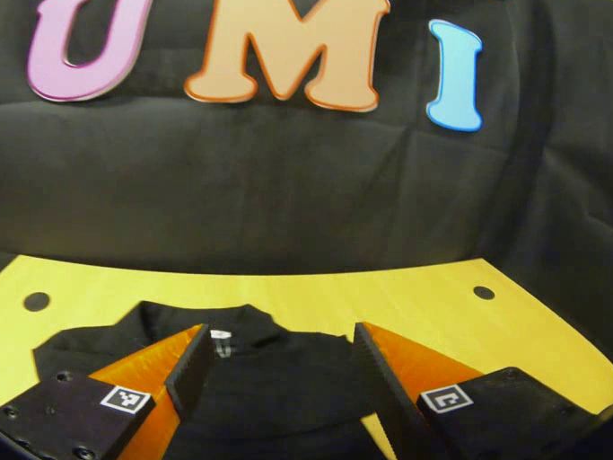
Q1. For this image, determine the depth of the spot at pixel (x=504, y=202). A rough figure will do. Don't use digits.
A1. sixty-two centimetres

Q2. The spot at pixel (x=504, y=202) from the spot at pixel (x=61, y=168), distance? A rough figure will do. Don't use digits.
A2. ninety-nine centimetres

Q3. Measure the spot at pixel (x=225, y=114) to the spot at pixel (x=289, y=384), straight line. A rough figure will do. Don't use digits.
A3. forty-three centimetres

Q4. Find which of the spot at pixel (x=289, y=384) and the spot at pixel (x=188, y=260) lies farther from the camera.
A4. the spot at pixel (x=188, y=260)

